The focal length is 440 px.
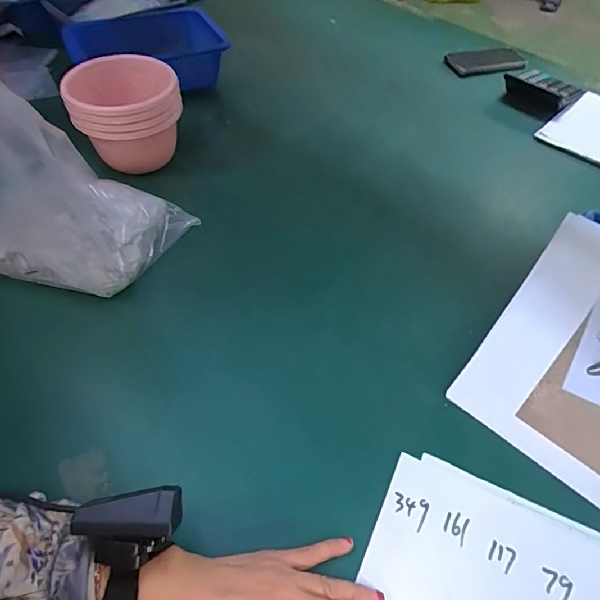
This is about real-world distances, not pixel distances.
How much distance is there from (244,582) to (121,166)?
560mm

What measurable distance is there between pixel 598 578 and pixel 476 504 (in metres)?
0.103

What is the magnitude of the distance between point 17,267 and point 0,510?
0.275 meters

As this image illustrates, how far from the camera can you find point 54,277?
49.5cm

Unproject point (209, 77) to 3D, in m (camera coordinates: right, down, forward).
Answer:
(-0.159, -0.392, 0.771)

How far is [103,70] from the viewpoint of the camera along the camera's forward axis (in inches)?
23.02

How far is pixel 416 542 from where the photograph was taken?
374 mm

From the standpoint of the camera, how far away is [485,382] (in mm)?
450

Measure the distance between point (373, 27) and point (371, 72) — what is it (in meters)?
0.216

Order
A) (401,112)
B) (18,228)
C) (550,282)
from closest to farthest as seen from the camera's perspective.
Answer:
(18,228) → (550,282) → (401,112)

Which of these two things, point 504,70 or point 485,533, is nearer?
point 485,533

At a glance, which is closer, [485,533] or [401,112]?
[485,533]

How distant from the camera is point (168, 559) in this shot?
0.317 m

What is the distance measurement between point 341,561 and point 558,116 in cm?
82.8

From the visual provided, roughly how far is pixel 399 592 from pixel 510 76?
0.894 meters

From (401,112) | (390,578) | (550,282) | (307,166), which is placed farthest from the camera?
(401,112)

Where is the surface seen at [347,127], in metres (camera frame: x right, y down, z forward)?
(0.077, -0.280, 0.708)

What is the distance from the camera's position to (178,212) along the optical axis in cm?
58.3

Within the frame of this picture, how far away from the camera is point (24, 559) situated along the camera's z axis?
290mm

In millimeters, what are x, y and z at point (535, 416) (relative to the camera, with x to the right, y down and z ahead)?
(234, 115, 434)

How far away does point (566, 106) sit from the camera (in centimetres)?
80.3

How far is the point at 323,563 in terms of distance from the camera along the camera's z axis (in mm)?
356

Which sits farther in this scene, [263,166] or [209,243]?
[263,166]
